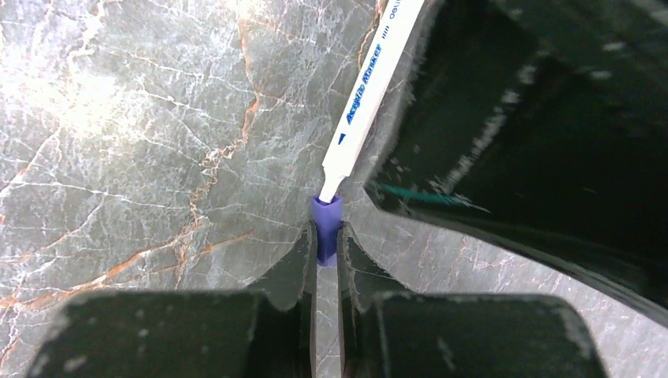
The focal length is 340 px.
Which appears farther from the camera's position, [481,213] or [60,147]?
[60,147]

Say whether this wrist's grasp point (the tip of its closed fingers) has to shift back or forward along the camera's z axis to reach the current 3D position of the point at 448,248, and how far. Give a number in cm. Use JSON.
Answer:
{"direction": "forward", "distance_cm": 4.3}

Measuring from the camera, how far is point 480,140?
0.076 m

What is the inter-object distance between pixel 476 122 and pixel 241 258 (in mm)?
109

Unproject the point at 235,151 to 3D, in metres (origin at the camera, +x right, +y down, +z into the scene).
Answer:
(-0.038, -0.015, 0.132)

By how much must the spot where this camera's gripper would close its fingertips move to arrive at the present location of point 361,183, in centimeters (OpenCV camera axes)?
(1.5, -2.0, 0.8)

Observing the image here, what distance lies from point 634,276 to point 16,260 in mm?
169

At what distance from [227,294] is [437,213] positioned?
0.238 feet

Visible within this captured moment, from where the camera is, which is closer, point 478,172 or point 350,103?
point 478,172

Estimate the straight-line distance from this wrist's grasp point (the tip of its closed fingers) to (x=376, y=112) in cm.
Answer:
5.5

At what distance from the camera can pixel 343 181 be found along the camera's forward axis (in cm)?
15.4

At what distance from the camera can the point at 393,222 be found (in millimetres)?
172

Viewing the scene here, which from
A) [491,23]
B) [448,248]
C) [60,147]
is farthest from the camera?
[448,248]

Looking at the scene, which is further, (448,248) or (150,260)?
(448,248)

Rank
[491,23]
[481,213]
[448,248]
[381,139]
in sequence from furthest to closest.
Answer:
[448,248]
[381,139]
[481,213]
[491,23]

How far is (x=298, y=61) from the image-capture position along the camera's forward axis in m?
0.131

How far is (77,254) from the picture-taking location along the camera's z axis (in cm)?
12.1

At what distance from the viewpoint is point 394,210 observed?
11.0 cm

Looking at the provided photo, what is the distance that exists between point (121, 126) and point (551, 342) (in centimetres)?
12.9

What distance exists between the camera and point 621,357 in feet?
1.076

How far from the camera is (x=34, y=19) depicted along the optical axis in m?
0.099

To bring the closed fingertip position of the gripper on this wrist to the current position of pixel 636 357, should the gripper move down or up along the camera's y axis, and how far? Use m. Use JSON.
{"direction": "down", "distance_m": 0.151}

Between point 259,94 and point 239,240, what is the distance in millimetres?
60

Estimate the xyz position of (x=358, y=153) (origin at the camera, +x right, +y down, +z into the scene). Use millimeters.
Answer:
(11, -15, 142)

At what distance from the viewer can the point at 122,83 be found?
0.111 meters

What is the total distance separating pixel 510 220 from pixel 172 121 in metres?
0.111

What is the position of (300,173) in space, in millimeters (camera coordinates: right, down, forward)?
(-13, -7, 145)
